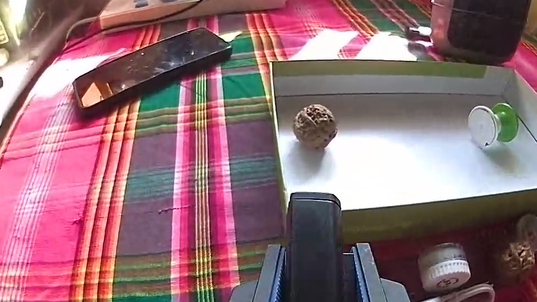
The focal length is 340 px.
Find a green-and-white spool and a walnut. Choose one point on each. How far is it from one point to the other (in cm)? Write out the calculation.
Green-and-white spool: at (493, 126), depth ≈ 23.5 cm
Walnut: at (314, 126), depth ≈ 22.2 cm
Difference across the image ≈ 13.4 cm
Depth difference = 23.5 - 22.2 = 1.3 cm
Total distance = √(difference across the image² + depth difference²) = √(13.4² + 1.3²) = 13.5 cm
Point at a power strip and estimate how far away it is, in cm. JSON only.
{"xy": [194, 3], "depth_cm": 37.6}
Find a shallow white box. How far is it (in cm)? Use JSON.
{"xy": [429, 215], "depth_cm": 17.9}
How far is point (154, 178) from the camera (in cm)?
21.3
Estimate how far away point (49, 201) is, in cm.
18.9
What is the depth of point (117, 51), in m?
0.331
